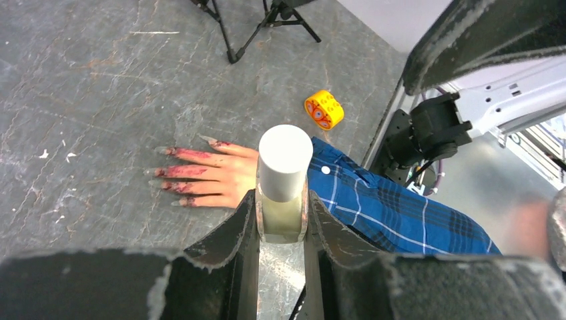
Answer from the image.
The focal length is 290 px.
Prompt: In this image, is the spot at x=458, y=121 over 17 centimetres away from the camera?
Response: yes

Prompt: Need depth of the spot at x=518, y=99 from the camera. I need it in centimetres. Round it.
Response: ~36 centimetres

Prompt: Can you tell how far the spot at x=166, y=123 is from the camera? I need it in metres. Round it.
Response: ~0.39 metres

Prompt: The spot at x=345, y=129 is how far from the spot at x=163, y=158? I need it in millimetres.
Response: ~305 millimetres

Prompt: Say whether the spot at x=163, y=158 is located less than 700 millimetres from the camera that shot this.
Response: yes

